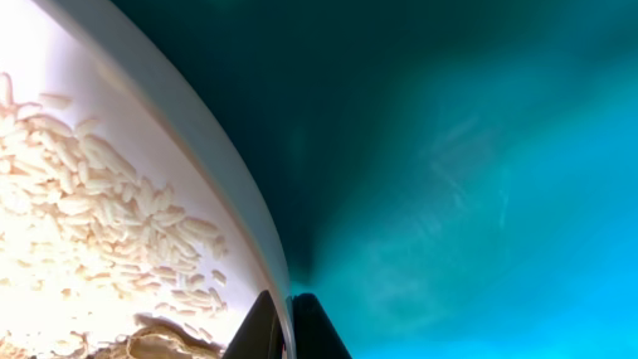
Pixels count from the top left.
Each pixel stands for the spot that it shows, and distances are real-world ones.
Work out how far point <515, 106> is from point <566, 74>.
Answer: 0.3 inches.
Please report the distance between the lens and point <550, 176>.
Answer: 3.0 inches.
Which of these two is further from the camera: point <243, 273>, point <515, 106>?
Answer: Point <243, 273>.
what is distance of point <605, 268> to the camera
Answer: 3.5 inches.
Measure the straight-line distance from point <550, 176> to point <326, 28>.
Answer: 1.9 inches.
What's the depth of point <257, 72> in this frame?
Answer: 2.8 inches.
